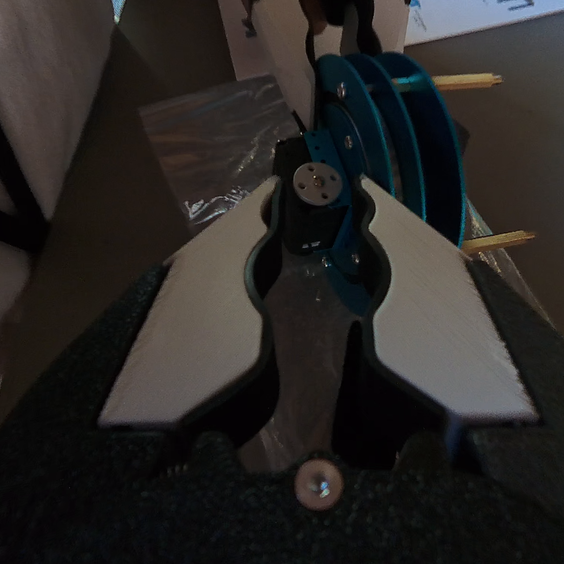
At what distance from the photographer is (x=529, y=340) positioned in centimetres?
7.3

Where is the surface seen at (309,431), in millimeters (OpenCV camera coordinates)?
(16, 73, 223)

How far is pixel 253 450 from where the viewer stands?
225mm

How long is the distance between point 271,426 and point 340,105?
16.2cm

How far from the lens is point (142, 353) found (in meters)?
0.079

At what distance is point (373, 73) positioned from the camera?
0.149m

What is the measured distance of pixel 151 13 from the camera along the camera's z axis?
0.329 meters

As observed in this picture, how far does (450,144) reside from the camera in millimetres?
139

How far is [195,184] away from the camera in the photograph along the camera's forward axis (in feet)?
0.902

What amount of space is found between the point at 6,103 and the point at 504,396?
27.4 cm

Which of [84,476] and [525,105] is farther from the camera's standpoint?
[525,105]

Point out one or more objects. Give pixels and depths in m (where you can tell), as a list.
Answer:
- clear plastic bag (215, 134)
- silver horn (313, 182): 0.163 m
- black servo (306, 224): 0.175 m
- blue bracket (345, 235)
- plates (411, 134): 0.135 m

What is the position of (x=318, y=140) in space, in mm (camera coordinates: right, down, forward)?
(17, -64, 175)

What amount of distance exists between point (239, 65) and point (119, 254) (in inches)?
6.60

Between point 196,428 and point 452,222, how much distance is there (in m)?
0.121

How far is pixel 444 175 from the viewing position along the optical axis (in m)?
0.146
